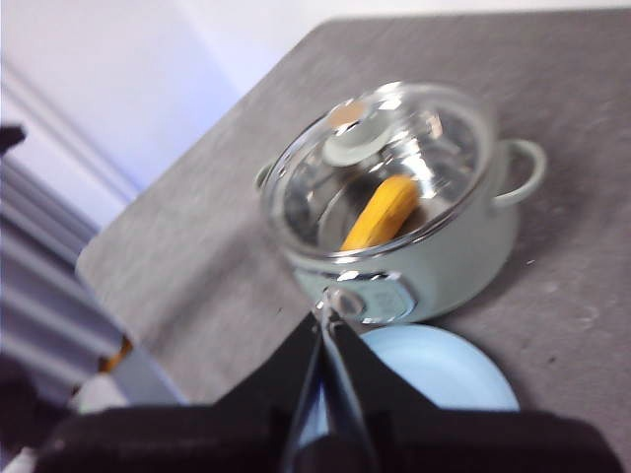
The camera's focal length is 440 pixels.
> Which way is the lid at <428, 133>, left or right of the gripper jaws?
right
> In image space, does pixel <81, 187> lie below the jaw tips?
no
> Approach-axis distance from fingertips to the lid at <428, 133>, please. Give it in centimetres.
38 centimetres
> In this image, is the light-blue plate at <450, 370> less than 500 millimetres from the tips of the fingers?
yes
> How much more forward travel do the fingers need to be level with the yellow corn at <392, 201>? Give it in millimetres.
327 millimetres
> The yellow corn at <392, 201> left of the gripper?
no
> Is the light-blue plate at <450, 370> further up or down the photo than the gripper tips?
down
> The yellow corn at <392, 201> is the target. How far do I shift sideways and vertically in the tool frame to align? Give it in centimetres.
7 centimetres right, 6 centimetres down
